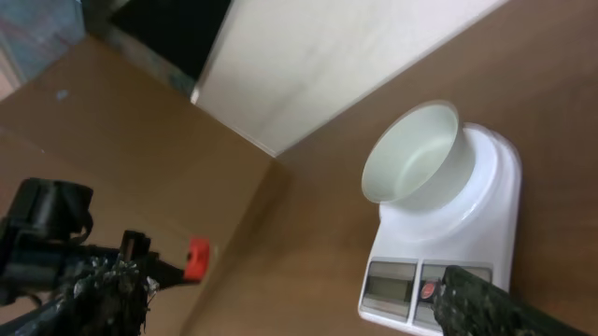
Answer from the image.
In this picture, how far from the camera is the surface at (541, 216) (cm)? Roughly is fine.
~25 centimeters.
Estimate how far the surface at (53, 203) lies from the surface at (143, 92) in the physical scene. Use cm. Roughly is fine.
~80 centimeters.
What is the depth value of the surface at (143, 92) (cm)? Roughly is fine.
~105 centimeters.
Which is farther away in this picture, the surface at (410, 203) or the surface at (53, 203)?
The surface at (53, 203).
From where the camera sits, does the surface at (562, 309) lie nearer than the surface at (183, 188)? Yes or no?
Yes.
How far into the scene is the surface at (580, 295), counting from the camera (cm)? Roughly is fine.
~20 centimeters.
